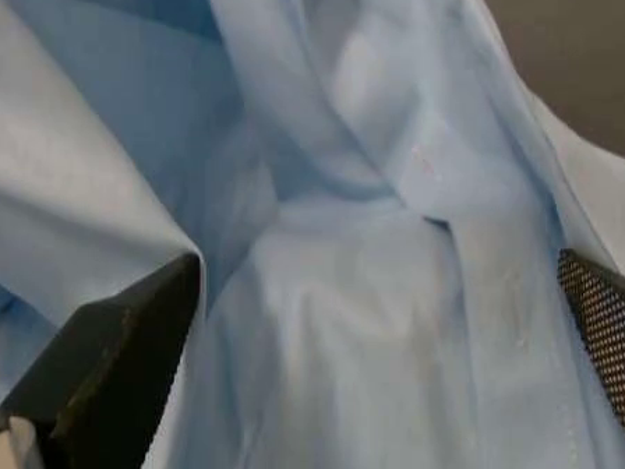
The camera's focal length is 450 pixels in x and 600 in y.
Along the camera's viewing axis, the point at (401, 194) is 16.1 cm out.
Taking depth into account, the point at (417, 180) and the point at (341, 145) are 2.9 cm apart.
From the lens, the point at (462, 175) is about 15.0 cm away.
